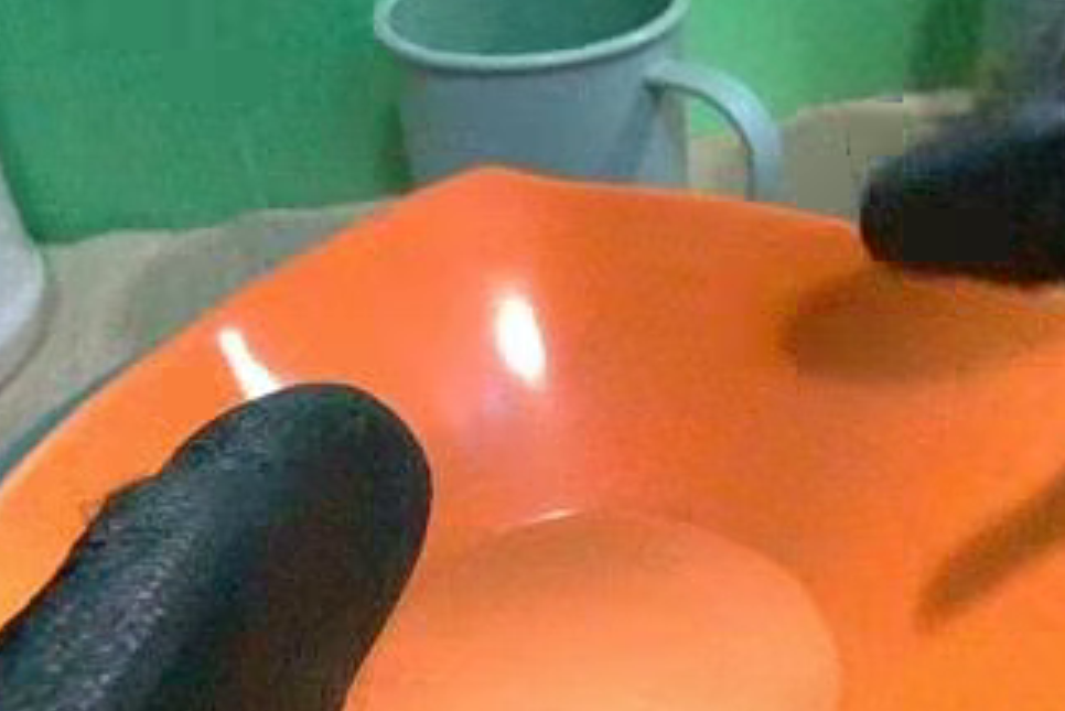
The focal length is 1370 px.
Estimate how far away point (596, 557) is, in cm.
27.8
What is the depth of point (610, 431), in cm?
28.8
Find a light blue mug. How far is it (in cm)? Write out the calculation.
Location: (540, 61)
Opposite edges: (402, 61), (733, 77)
Size in pixels = √((733 - 402)² + (77 - 61)²) = 331 px
True size ≈ 8.2 cm
Distance from the camera = focal length × true size / size in pixels = 1370 × 8.2 / 331 = 33.9 cm
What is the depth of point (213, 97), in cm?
41.0
